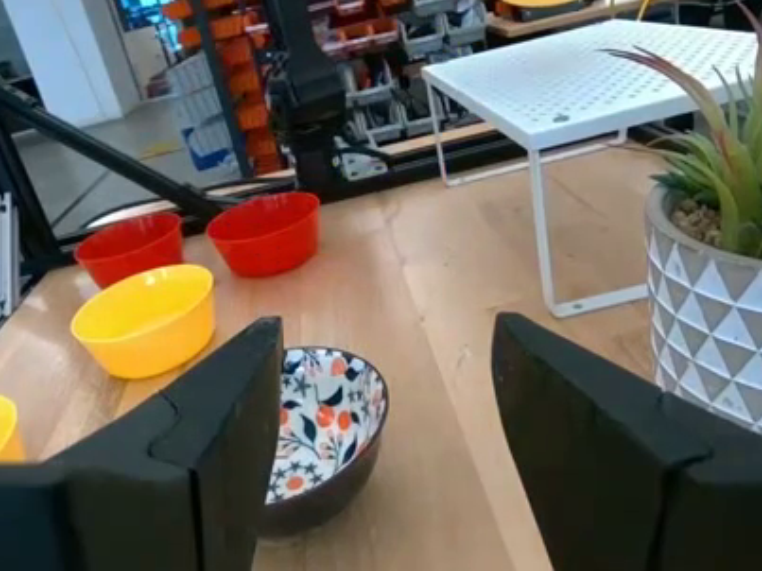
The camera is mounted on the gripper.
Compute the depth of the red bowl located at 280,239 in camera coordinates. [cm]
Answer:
Roughly 58.9 centimetres.
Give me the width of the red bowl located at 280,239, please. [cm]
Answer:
Roughly 9.7 centimetres.
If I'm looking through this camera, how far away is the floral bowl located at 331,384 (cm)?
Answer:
Roughly 34.4 centimetres.
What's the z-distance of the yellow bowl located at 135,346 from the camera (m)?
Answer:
Roughly 0.457 metres.
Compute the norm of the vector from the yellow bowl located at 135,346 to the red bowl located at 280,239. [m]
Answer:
Roughly 0.183 metres.
